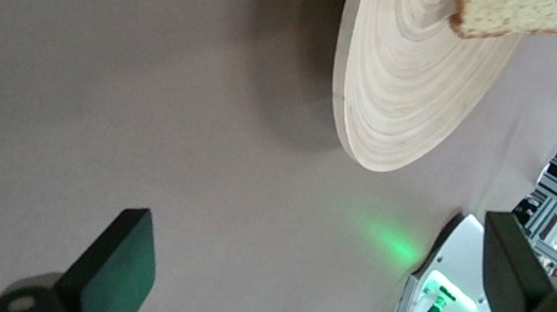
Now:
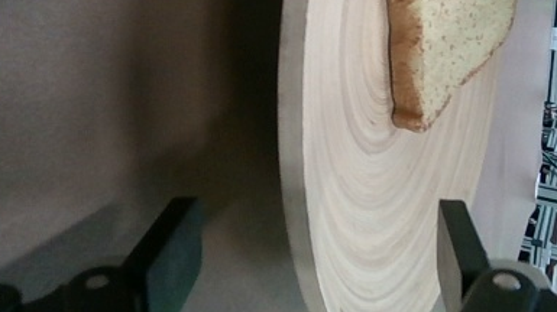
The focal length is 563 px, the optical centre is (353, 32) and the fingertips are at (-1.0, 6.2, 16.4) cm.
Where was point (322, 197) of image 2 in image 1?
[362, 37]
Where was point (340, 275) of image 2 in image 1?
[357, 94]
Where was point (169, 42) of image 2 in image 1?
out of view
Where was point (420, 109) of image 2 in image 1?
[462, 17]
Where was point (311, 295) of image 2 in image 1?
[337, 81]
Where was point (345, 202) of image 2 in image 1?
[375, 54]
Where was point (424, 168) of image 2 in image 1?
[440, 71]
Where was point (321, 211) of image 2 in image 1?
[359, 46]
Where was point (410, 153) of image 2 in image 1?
[434, 53]
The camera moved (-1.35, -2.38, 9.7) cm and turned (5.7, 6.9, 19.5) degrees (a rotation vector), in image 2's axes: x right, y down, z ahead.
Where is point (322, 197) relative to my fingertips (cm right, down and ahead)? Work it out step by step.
Same point in image 1: (362, 37)
Lens distortion: small
With the camera's turn undone = (362, 37) rotated by (-5.7, -6.9, -19.5) degrees = (306, 101)
Shift in y = 101 - 197 = -96 px
Pixels from centre = 101 - 32 = 69 px
Depth = (focal length * move down - pixels from centre * move ahead) / shift = (563 * (-2.38) - 69 * 9.7) / (-96) = (-1339.94 - 669.3) / (-96) = -2009.24 / (-96) = 20.9 cm
Right of the camera = (x - centre x) * depth / focal length = (322 - 353) * 20.9 / 563 = -1.2 cm
Down from the camera = (y - centre y) * depth / focal length = (197 - 32) * 20.9 / 563 = 6.1 cm
From the fingertips = (right, down, depth) - fingertips = (-1.2, 6.1, 20.9) - (-1.0, 6.2, 16.4) = (-0.2, -0.1, 4.5) cm
Between the fingers? no
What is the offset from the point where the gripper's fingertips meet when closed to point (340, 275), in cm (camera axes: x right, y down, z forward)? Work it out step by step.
Same point in image 1: (357, 94)
Lens distortion: small
With the camera's turn undone = (357, 94) rotated by (-5.7, -6.9, -19.5) degrees = (320, 157)
Shift in y = 157 - 275 = -118 px
Pixels from centre = 157 - 32 = 125 px
Depth = (focal length * move down - pixels from centre * move ahead) / shift = (563 * (-2.38) - 125 * 9.7) / (-118) = (-1339.94 - 1212.5) / (-118) = -2552.44 / (-118) = 21.6 cm
Right of the camera = (x - centre x) * depth / focal length = (340 - 353) * 21.6 / 563 = -0.5 cm
Down from the camera = (y - centre y) * depth / focal length = (275 - 32) * 21.6 / 563 = 9.3 cm
From the fingertips = (right, down, depth) - fingertips = (-0.5, 9.3, 21.6) - (-1.0, 6.2, 16.4) = (0.5, 3.1, 5.2) cm
Between the fingers? no
